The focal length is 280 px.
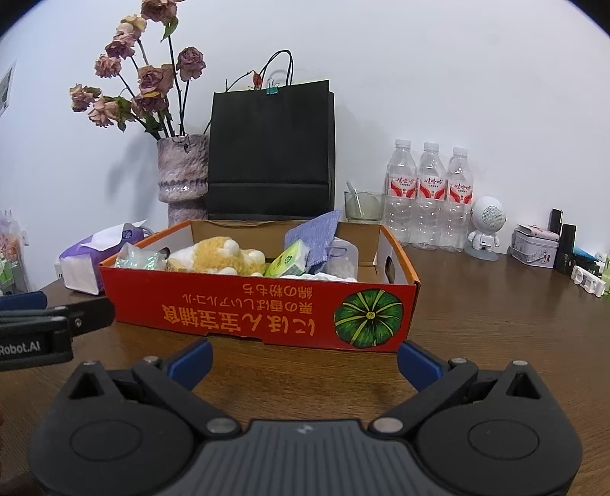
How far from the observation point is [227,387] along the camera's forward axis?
204 millimetres

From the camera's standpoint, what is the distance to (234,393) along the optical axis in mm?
199

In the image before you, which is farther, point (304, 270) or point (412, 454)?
point (304, 270)

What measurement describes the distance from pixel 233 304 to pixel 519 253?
0.613m

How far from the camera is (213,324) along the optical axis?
0.256 metres

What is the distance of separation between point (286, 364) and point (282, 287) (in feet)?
0.220

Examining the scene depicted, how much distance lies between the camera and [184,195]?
0.551 metres

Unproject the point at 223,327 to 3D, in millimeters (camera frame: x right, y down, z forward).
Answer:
(-77, 49, 255)

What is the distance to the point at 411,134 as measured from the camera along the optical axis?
1.720 ft

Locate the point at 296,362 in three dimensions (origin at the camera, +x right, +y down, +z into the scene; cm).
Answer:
(-0.9, 7.5, 23.6)

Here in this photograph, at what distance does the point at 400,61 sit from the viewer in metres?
0.463

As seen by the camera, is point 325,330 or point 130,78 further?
point 130,78

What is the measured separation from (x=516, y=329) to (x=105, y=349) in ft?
1.511

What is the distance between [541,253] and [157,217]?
3.248 feet

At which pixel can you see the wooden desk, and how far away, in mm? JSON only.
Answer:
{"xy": [496, 305], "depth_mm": 325}

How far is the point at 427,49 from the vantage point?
1.428ft

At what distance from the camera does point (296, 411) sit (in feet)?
0.606

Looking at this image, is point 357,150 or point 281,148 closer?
point 281,148
